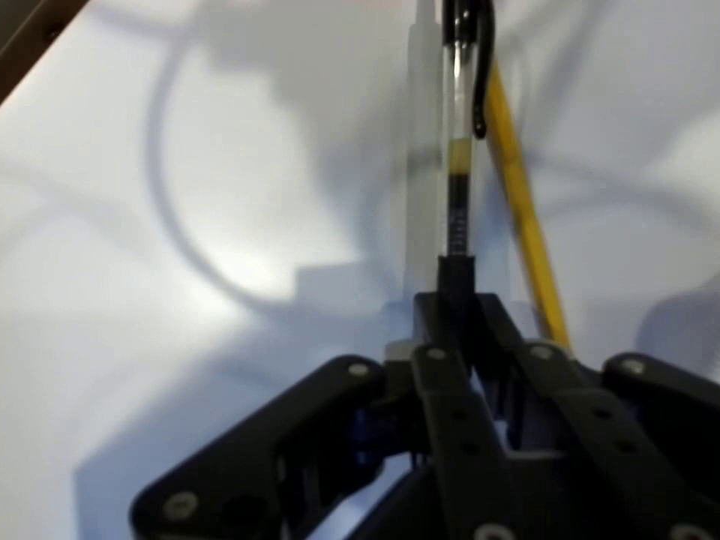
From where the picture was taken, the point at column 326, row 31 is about 18.0 centimeters away.
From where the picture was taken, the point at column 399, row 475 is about 20.2 centimeters away.
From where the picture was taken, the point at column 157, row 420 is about 19.7 centimeters away.
